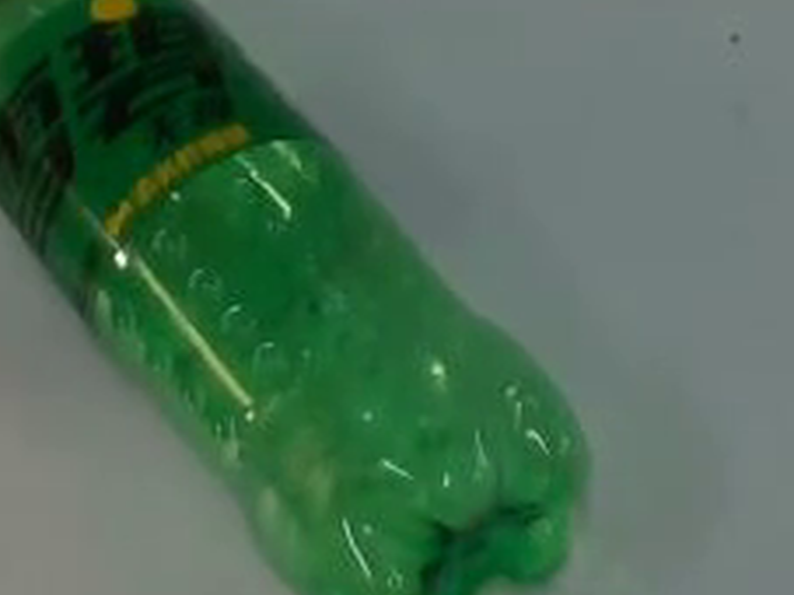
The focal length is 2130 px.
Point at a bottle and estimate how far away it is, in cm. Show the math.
Position in the image: (393, 439)
Edge pixels: (98, 340), (316, 138)
Apparent size = √((316 − 98)² + (340 − 138)²) = 297 px
Actual size ≈ 6.2 cm
Distance from the camera = focal length × actual size ÷ apparent size = 2130 × 6.2 ÷ 297 = 44.5 cm
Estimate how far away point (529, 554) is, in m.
0.422
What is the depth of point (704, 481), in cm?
45.0
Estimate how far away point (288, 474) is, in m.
0.416
